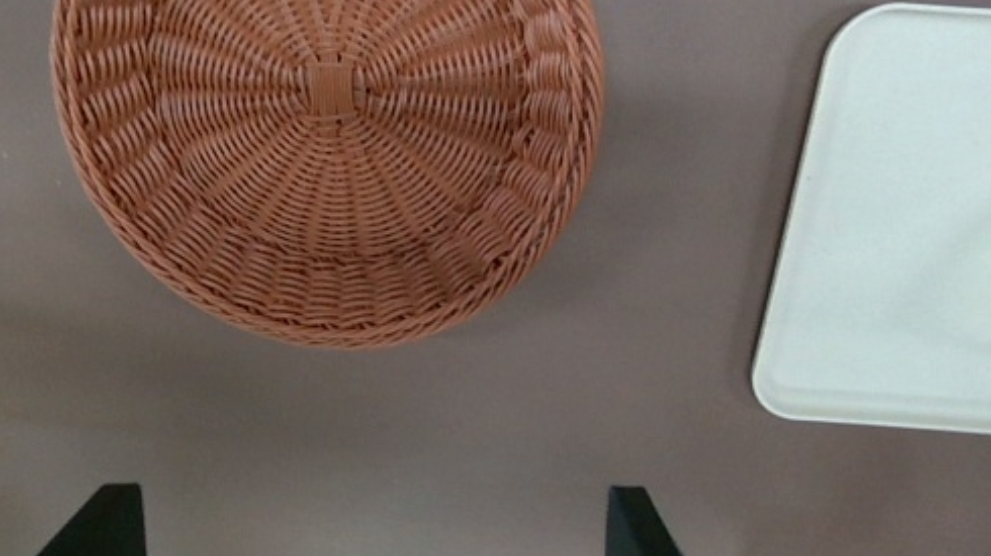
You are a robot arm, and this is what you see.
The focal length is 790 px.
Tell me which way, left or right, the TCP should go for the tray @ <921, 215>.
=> right
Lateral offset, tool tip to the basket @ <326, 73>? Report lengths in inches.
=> left by 2.0 inches
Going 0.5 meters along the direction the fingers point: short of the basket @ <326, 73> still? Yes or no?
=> no
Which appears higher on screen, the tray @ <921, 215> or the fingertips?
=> the tray @ <921, 215>
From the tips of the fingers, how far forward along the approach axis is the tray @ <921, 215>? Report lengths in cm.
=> 31.5 centimeters
